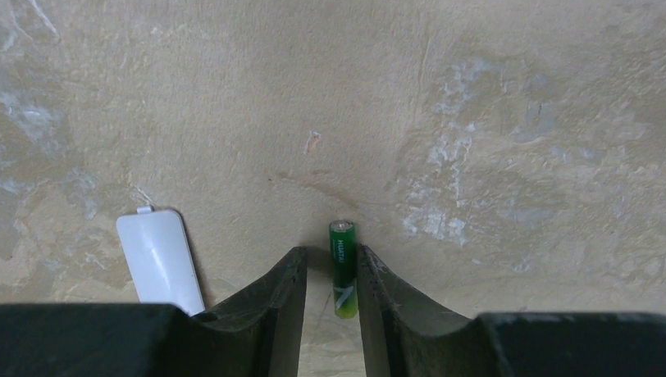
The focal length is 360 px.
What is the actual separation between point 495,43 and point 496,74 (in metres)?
0.011

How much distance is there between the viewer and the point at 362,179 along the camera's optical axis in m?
0.140

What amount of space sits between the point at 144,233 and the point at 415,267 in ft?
0.375

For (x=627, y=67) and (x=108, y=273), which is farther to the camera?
(x=108, y=273)

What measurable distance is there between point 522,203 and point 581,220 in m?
0.028

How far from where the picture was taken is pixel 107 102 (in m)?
0.129

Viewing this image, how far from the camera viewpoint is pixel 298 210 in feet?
0.475

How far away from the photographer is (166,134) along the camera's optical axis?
13.4cm

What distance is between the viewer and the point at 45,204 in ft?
0.469

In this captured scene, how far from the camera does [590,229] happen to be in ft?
0.489

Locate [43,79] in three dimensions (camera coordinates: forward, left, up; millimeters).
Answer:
(126, 103, 39)

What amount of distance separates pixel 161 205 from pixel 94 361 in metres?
0.123

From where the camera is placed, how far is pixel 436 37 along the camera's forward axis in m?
0.123

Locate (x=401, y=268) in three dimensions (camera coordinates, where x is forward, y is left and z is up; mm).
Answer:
(155, -30, -35)

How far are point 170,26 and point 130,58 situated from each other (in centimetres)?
1.9

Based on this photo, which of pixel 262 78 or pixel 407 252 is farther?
pixel 407 252

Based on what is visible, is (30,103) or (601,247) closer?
(30,103)

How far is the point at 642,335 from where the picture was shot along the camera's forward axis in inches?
1.26

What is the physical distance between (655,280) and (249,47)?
0.200 metres

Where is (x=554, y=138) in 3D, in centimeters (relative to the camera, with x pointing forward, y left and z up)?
(13.5, -8.5, 1.9)

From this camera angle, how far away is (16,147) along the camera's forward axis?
0.135 metres
